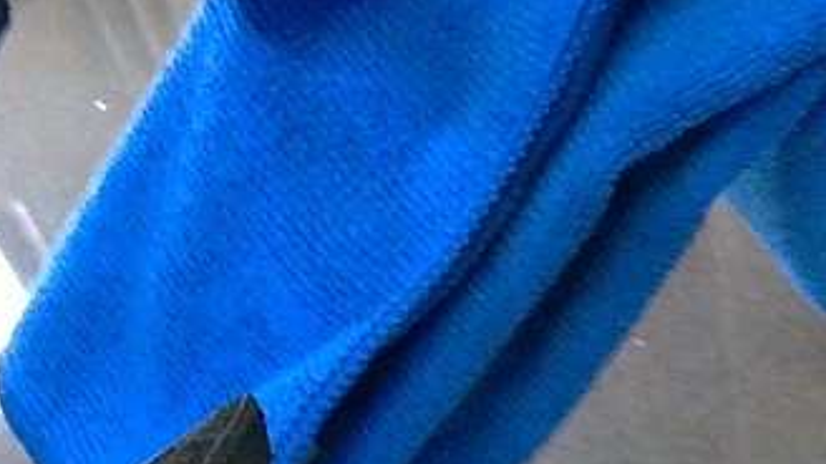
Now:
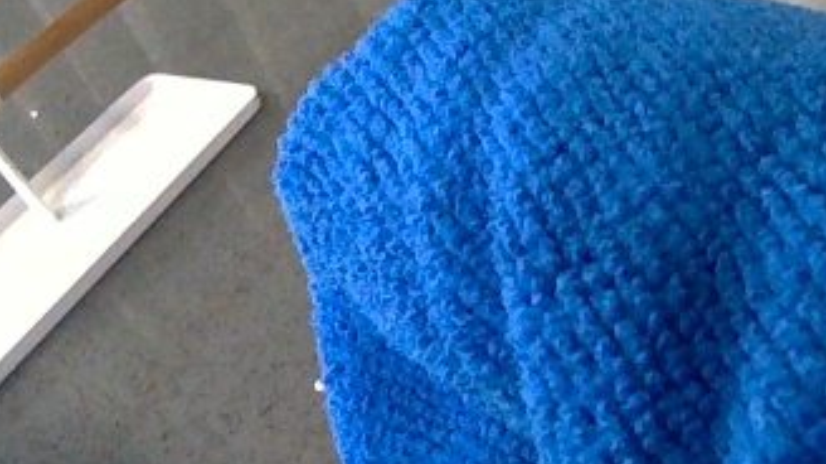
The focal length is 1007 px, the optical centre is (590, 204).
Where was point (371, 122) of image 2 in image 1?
moved
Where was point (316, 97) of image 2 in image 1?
moved
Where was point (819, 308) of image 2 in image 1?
moved
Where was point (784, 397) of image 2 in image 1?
moved
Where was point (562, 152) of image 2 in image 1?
moved
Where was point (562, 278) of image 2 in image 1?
moved
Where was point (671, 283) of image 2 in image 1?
moved
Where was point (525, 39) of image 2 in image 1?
moved
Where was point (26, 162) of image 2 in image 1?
hidden
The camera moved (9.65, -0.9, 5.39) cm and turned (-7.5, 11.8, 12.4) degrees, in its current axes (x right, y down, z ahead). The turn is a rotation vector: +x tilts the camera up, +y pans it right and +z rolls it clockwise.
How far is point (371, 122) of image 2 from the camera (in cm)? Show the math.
Same point in image 1: it moved, so can't triangulate
Depth by eye ~ 8.1 cm
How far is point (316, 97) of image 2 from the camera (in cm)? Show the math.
Same point in image 1: it moved, so can't triangulate
Depth by eye ~ 8.5 cm
